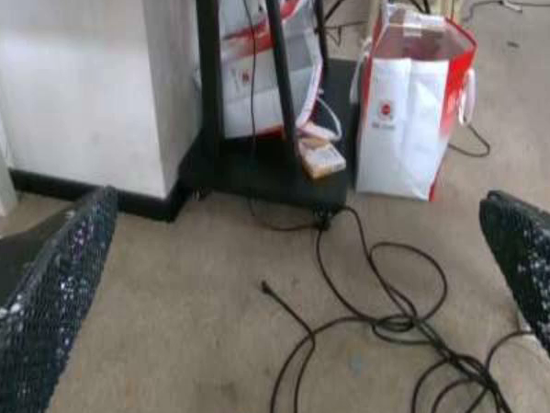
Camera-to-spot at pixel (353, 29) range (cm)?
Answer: 201.0
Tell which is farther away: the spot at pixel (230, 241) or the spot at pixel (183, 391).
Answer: spot at pixel (230, 241)
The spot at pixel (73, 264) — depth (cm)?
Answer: 8.9
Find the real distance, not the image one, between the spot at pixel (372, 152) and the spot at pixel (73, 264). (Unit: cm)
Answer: 105.7
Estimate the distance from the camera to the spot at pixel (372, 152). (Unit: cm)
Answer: 110.2
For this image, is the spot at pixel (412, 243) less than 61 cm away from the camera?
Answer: No
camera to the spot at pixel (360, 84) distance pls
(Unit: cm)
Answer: 119.1
